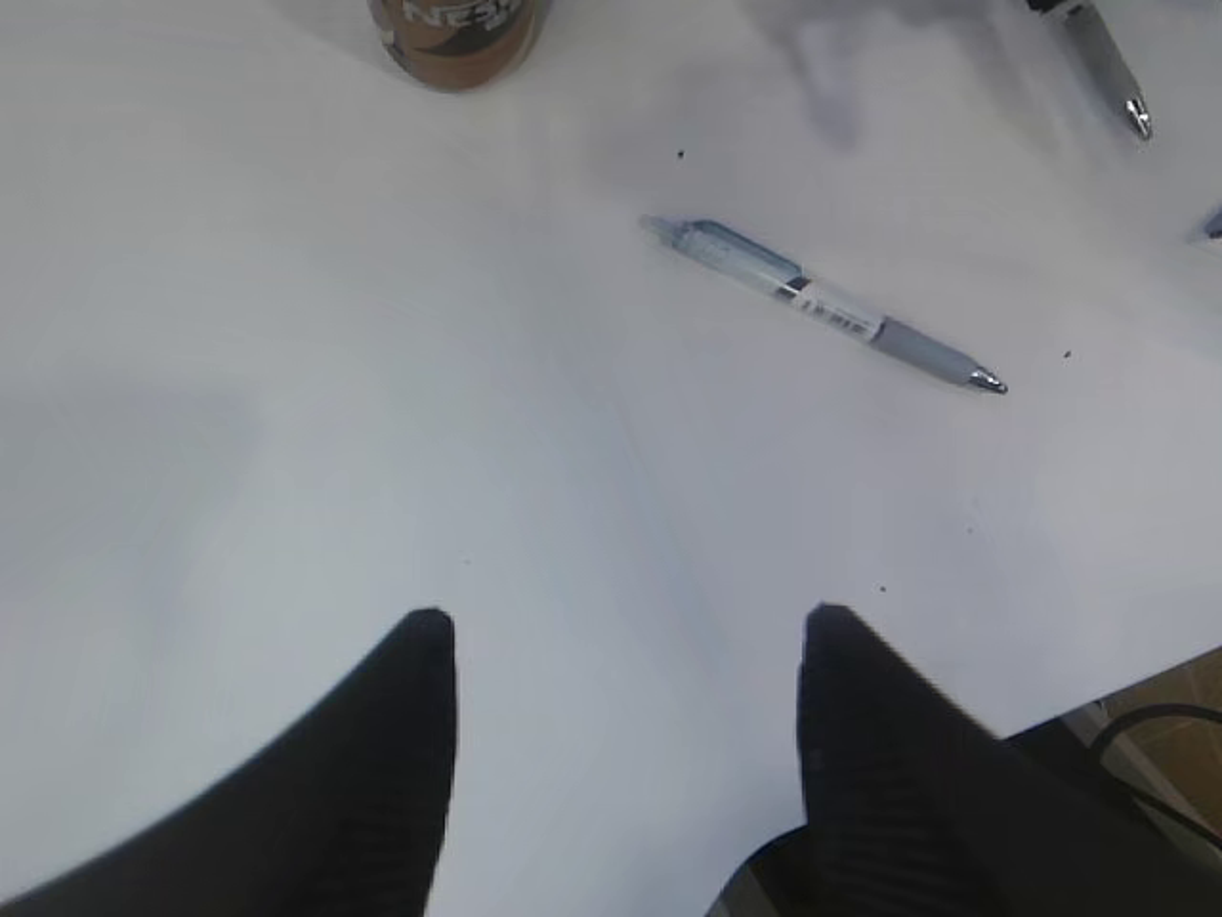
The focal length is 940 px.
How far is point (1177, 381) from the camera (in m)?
0.371
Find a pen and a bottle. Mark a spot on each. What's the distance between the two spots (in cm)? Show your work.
Pen: pixel (701, 239), depth ≈ 35.2 cm
Bottle: pixel (455, 46), depth ≈ 31.0 cm
Offset across the image ≈ 10.1 cm
Depth offset = 35.2 - 31.0 = 4.2 cm
Distance = sqrt(offset across the image^2 + depth offset^2) = sqrt(10.1^2 + 4.2^2) = 10.9 cm
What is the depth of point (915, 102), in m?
0.367
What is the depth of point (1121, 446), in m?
0.368
